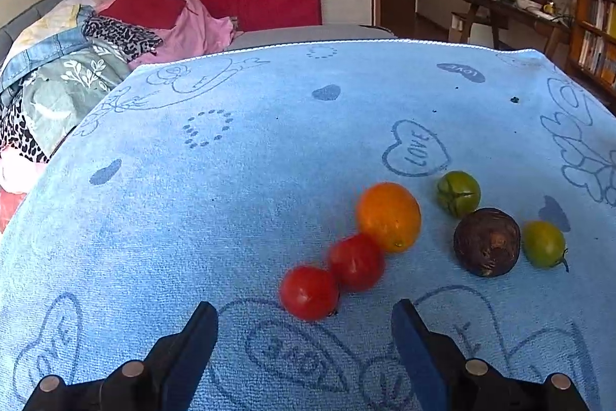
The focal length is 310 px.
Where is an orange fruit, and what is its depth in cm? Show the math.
Position in the image: (389, 216)
Edges: (361, 193), (418, 237)
Span in pixels = √((418 - 361)² + (237 - 193)²) = 72 px
True span ≈ 3.9 cm
Depth = focal length × true span / span in pixels = 310 × 3.9 / 72 = 16.8 cm
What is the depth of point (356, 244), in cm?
15.0
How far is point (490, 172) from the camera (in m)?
0.22
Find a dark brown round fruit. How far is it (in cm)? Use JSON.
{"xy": [486, 242], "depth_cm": 14.7}
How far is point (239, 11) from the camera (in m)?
2.40
